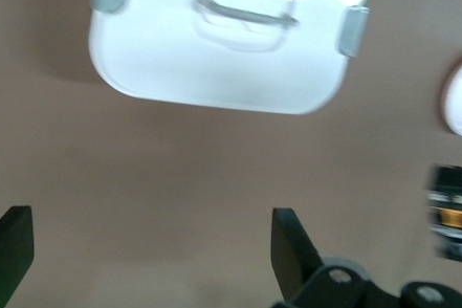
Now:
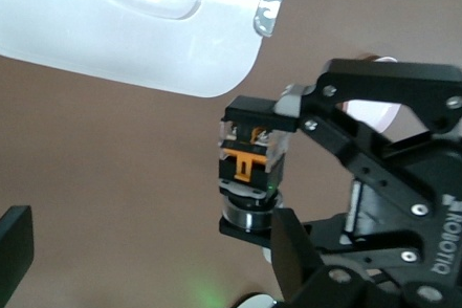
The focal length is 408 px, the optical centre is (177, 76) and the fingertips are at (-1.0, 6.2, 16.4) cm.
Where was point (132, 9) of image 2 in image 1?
[230, 49]
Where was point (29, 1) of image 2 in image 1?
[150, 54]
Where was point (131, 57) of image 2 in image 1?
[231, 87]
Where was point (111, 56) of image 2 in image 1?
[215, 88]
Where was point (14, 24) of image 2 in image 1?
[140, 73]
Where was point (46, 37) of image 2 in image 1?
[164, 79]
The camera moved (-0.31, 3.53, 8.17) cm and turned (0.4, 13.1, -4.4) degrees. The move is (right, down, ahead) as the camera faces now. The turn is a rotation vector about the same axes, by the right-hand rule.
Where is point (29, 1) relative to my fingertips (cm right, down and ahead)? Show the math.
Match in image 1: (150, 54)
Lens distortion: small
With the camera's turn undone = (150, 54) rotated by (-0.4, -13.1, 4.4) degrees = (55, 50)
Disparity in y = 50 - 1 = 49 px
Pixels from centre = 50 - 76 = -26 px
Depth = (focal length * move down - pixels from centre * move ahead) / disparity = (408 * 3.53 - (-26) * 8.17) / 49 = (1440.24 - (-212.42)) / 49 = 1652.66 / 49 = 33.7 cm
Right of the camera = (x - centre x) * depth / focal length = (29 - 177) * 33.7 / 408 = -12.2 cm
Down from the camera = (y - centre y) * depth / focal length = (1 - 76) * 33.7 / 408 = -6.2 cm
From the fingertips = (right, down, depth) - fingertips = (-12.2, -6.2, 33.7) - (-1.0, 6.2, 16.4) = (-11.2, -12.4, 17.3) cm
Between the fingers? no
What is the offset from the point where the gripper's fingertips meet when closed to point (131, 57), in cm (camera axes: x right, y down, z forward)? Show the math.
Match in image 1: (231, 87)
Lens distortion: small
With the camera's turn undone = (231, 87) rotated by (-0.4, -13.1, 4.4) degrees = (136, 90)
Disparity in y = 90 - 57 = 33 px
Pixels from centre = 90 - 76 = 14 px
Depth = (focal length * move down - pixels from centre * move ahead) / disparity = (408 * 3.53 - 14 * 8.17) / 33 = (1440.24 - 114.38) / 33 = 1325.86 / 33 = 40.2 cm
Right of the camera = (x - centre x) * depth / focal length = (131 - 177) * 40.2 / 408 = -4.5 cm
Down from the camera = (y - centre y) * depth / focal length = (57 - 76) * 40.2 / 408 = -1.9 cm
From the fingertips = (right, down, depth) - fingertips = (-4.5, -1.9, 40.2) - (-1.0, 6.2, 16.4) = (-3.5, -8.1, 23.8) cm
Between the fingers? no
